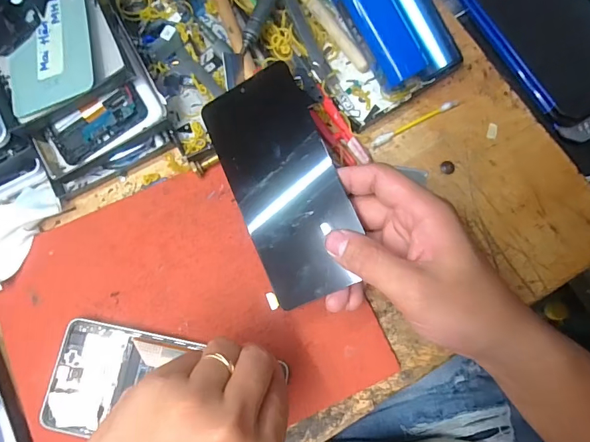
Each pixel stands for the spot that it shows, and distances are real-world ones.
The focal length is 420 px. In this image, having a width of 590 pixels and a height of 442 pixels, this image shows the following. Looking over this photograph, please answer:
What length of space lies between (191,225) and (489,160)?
0.234m

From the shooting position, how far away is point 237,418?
0.197 meters

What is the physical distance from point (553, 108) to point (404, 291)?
0.706 ft

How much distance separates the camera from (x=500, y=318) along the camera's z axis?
23.1 cm

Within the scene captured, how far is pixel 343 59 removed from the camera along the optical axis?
342 millimetres

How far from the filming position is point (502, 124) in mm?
329

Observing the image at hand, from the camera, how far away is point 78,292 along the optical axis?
0.310 m

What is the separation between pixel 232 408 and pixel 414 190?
156 millimetres

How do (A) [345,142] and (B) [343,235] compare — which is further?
(A) [345,142]

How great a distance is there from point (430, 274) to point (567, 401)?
110 mm

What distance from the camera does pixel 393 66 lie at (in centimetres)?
30.8

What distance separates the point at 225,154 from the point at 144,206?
0.080m

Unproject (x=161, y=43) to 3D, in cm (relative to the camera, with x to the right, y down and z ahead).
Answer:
(-11.0, -14.6, 34.6)

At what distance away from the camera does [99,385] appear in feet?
0.961

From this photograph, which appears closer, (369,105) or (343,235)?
(343,235)

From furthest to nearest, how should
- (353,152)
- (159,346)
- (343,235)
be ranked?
(353,152)
(159,346)
(343,235)

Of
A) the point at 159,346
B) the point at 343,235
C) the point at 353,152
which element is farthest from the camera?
the point at 353,152

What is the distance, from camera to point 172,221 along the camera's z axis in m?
0.320

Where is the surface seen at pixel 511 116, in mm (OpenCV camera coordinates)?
(170, -82, 329)

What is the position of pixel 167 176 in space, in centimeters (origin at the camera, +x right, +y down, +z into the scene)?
(-10.0, -3.5, 33.2)

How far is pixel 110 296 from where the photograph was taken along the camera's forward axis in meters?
0.309

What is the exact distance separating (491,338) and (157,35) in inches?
13.06

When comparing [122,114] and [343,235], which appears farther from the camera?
[122,114]
